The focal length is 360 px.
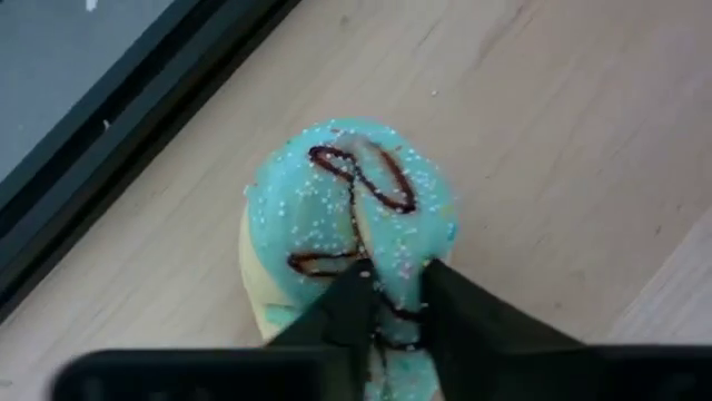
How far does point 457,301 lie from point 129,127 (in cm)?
10.9

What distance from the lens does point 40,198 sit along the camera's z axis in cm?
11.0

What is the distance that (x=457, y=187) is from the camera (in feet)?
0.40

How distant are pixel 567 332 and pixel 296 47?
0.438 feet

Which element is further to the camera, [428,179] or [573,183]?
[573,183]

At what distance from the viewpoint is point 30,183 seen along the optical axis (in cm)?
11.1

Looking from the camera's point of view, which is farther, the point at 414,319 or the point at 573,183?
the point at 573,183

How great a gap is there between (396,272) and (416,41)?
0.08 meters

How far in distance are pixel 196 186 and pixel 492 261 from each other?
0.10m

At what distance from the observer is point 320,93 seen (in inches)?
4.86

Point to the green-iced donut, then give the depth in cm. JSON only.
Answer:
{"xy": [350, 217], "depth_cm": 9.5}

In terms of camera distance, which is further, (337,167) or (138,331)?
(138,331)

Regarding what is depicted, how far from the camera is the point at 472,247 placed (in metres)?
0.12

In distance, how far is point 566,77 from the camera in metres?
0.12

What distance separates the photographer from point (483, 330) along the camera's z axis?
0.06 m

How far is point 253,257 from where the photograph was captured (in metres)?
0.10

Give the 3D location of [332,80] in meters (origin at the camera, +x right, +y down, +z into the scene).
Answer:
(-0.009, -0.042, 0.123)

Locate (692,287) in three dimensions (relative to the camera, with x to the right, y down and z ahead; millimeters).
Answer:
(112, 28, 120)
